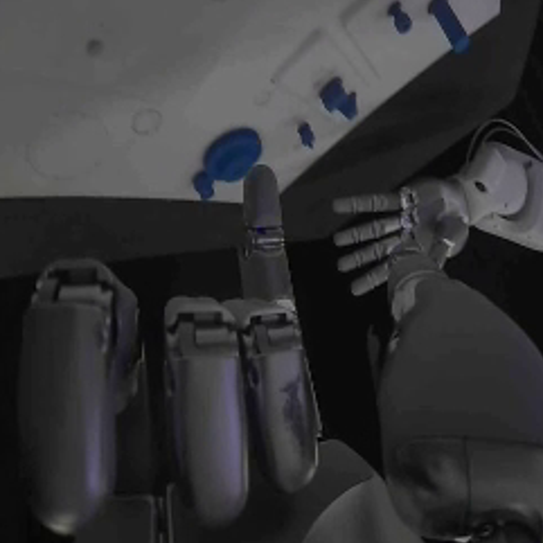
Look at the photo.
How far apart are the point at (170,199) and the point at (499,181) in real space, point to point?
40.5 centimeters
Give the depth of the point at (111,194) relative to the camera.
26.0 centimeters
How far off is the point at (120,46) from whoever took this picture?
14.1 centimeters
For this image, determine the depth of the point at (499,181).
31.4 centimeters
